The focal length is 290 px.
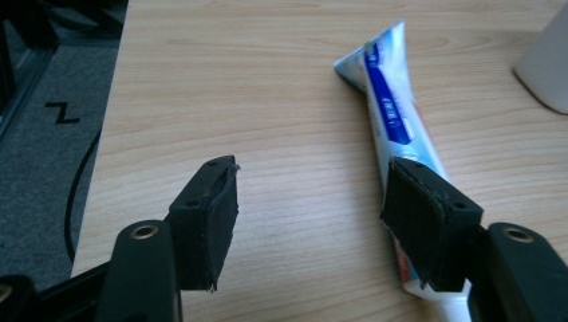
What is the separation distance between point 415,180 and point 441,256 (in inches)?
0.87

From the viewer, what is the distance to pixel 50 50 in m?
1.203

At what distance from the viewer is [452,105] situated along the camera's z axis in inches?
9.05

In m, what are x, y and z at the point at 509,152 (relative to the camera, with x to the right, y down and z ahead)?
(0.163, -0.007, 0.208)

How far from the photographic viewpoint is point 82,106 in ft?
3.469

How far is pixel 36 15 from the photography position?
1.105 metres

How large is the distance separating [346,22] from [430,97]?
113 mm

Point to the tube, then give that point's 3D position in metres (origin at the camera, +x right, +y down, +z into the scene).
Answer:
[391,113], at (0.059, -0.026, 0.160)

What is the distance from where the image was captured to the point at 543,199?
0.616ft

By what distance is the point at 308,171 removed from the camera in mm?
180

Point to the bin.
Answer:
(545, 61)

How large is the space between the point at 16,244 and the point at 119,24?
2.853 feet

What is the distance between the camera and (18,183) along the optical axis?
0.877 m

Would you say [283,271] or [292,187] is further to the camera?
[292,187]

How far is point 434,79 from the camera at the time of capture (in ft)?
0.806

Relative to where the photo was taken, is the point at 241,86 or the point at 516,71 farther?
the point at 516,71

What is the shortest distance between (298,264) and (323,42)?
195 millimetres

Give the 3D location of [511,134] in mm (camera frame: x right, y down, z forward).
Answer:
(172, -20, 218)

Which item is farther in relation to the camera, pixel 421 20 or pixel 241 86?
pixel 421 20
